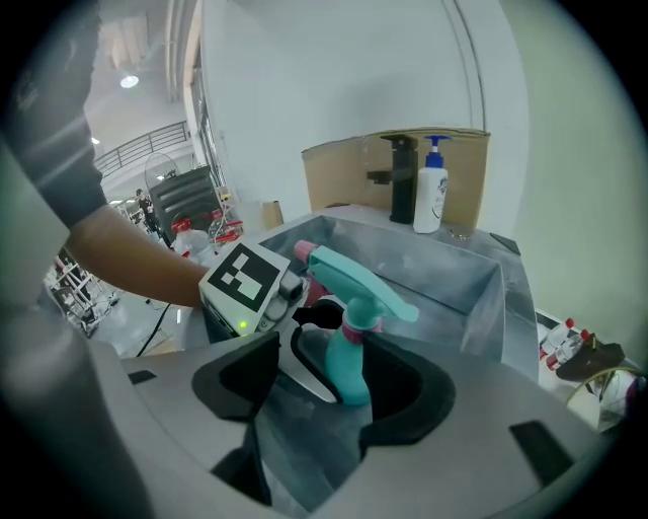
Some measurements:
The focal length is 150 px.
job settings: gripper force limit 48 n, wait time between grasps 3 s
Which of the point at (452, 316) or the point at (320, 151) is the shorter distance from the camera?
point at (452, 316)
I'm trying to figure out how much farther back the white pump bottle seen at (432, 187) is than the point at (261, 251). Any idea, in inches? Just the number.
1.8
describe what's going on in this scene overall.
a gripper with black jaws is at a spray bottle over a grey basin, with someone's arm reaching in from the left. pump bottles stand in front of some cardboard on the far side of the basin. behind it all there's a pale wall, and a cluttered indoor space opens up on the left.
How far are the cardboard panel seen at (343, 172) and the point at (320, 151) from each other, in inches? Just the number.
5.3
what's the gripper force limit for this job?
the gripper force limit is 48 n.
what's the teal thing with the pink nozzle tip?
it's a spray bottle with a trigger top.
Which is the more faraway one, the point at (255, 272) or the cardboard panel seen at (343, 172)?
cardboard panel seen at (343, 172)
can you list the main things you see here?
there's a spray bottle, a gripper, a grey basin, two pump bottles, a piece of cardboard, a person's arm and a cube with a black and white pattern.
